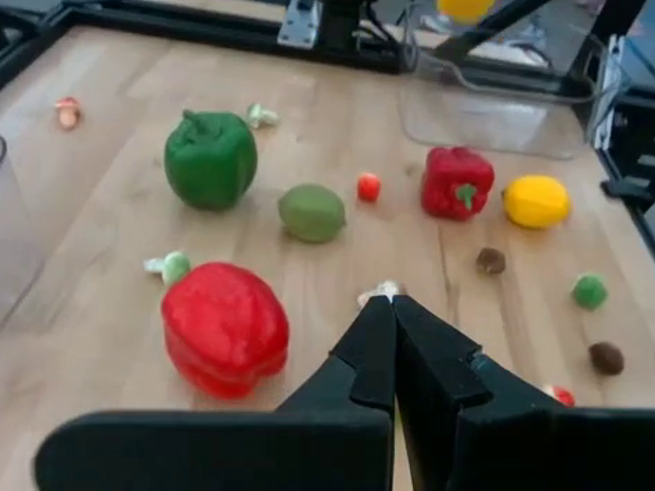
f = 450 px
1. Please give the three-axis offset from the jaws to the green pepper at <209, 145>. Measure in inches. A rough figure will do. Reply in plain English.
To get to the green pepper at <209, 145>: 5 inches to the left, 0 inches up and 11 inches forward.
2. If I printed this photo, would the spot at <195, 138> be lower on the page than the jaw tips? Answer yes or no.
No.
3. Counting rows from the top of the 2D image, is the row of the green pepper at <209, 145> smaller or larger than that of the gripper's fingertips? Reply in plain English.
The row number is smaller for the green pepper at <209, 145>.
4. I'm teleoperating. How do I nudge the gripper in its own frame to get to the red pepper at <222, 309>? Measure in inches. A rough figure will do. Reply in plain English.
The hand-frame displacement from the fingertips to the red pepper at <222, 309> is 3 inches to the left, 3 inches down and 6 inches forward.
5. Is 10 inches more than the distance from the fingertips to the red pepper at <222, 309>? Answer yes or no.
yes
